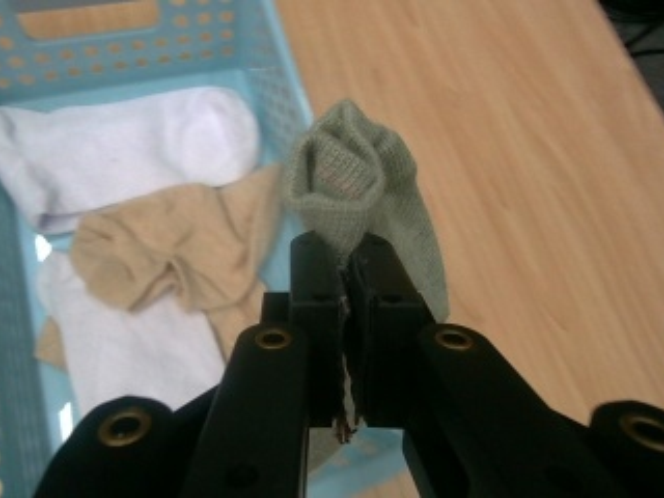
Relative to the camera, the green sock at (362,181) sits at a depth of 11.5cm.
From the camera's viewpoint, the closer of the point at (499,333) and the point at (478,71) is the point at (499,333).
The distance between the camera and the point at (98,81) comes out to 30.2cm.
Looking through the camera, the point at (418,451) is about 7.6cm away.
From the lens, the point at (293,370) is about 6.7cm away.
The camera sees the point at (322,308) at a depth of 8.0cm.
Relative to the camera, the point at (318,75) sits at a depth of 36.1cm.
